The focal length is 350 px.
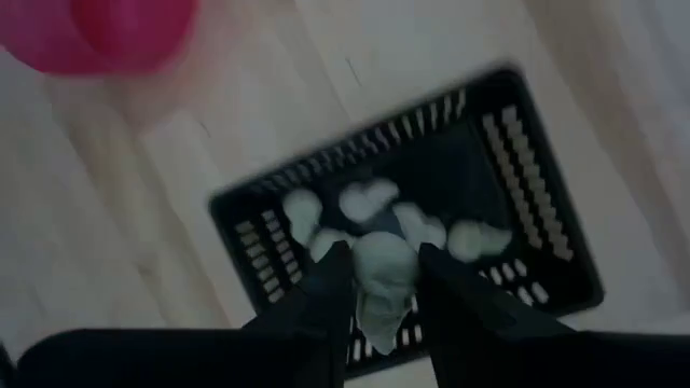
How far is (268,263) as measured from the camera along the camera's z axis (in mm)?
195

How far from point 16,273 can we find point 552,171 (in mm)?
363

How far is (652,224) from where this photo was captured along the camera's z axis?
0.19 metres

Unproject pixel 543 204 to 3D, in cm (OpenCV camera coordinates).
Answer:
(8.7, 0.4, 15.7)

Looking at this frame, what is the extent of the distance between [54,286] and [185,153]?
152 millimetres

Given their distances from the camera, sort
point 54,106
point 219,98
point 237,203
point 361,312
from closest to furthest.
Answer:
point 361,312 → point 237,203 → point 219,98 → point 54,106

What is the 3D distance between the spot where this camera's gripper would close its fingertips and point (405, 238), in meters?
0.09

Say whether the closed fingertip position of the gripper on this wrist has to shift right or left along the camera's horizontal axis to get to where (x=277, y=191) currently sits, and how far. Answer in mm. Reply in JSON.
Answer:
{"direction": "left", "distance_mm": 50}

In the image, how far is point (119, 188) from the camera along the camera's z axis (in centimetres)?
24.1

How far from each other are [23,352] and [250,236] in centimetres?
24.3

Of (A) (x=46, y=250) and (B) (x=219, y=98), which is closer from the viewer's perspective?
(B) (x=219, y=98)

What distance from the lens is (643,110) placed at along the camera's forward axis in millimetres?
184

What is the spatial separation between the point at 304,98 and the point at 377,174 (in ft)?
0.21

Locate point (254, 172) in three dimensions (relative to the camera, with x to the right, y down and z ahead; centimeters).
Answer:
(-5.9, -1.5, 22.4)

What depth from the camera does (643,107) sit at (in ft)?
0.60

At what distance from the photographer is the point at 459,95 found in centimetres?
15.7

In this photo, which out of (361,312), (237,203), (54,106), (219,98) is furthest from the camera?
(54,106)

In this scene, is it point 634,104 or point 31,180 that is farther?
point 31,180

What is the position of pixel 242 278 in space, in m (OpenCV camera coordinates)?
(-0.054, 0.042, 0.178)

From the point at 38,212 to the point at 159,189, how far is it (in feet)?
0.34

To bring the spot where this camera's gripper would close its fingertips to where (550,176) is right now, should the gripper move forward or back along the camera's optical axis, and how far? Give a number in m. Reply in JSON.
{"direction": "forward", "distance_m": 0.035}

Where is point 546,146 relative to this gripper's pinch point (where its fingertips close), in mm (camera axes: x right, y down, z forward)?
(70, -39, 34)

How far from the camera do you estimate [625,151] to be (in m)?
0.19

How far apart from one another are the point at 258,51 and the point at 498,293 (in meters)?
0.20

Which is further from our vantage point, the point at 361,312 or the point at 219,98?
the point at 219,98

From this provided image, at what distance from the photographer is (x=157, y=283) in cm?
24.7

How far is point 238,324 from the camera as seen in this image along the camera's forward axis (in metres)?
0.24
